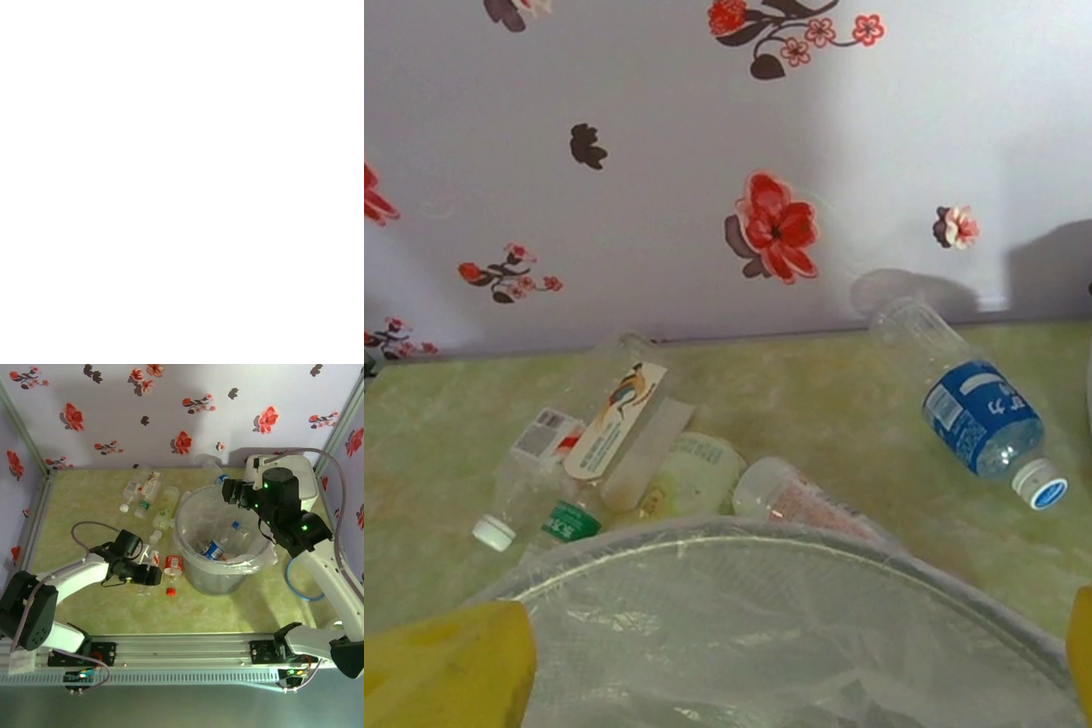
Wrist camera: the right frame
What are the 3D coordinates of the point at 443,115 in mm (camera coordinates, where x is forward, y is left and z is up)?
(578, 242, 213)

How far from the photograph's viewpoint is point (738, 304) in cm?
66.6

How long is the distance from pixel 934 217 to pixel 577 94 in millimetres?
306

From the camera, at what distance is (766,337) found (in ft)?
2.239

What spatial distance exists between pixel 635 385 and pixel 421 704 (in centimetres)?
50.6

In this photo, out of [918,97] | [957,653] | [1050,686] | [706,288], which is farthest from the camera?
[706,288]

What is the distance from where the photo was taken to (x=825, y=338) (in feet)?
2.082

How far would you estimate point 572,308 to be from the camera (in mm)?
728

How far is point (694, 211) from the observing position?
0.592 m

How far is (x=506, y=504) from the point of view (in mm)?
573

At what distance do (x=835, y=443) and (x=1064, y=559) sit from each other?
0.198 metres

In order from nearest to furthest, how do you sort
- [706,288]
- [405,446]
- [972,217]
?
[972,217] < [706,288] < [405,446]

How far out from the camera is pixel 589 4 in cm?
47.6

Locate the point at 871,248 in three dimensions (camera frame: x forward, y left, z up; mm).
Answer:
(574, -129, 103)

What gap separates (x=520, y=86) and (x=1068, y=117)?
422mm

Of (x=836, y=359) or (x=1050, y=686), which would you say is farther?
(x=836, y=359)

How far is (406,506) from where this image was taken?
0.668m

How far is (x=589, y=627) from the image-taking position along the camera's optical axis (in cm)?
22.0

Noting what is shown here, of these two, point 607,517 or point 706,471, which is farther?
point 607,517

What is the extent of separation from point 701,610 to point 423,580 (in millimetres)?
471

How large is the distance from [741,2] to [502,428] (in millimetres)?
471

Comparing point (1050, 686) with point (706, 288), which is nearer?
point (1050, 686)

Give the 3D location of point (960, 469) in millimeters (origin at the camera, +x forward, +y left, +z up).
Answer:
(493, -181, -82)
